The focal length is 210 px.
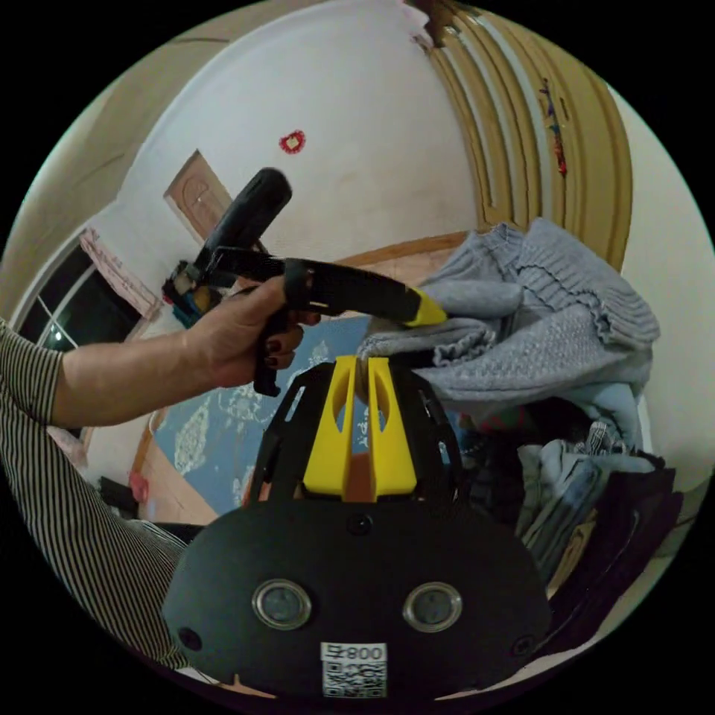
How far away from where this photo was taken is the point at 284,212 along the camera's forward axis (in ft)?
7.664
